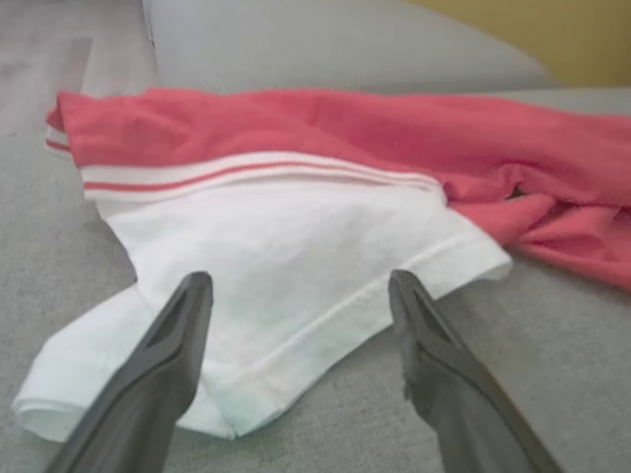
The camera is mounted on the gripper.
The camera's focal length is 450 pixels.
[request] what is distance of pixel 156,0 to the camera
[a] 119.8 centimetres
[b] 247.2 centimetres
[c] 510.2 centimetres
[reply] [a] 119.8 centimetres
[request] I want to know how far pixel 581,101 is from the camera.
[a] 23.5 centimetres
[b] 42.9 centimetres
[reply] [b] 42.9 centimetres
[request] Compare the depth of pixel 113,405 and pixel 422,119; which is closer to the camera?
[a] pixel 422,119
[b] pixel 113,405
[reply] [b] pixel 113,405
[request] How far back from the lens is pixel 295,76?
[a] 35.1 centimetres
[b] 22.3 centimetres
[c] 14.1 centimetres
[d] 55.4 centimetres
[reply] [d] 55.4 centimetres
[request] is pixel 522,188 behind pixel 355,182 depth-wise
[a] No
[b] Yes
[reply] [b] Yes
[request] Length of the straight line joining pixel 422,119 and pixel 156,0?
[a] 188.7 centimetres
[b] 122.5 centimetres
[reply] [b] 122.5 centimetres
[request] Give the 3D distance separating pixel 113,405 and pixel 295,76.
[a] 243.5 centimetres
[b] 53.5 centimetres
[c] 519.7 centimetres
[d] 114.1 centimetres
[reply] [b] 53.5 centimetres
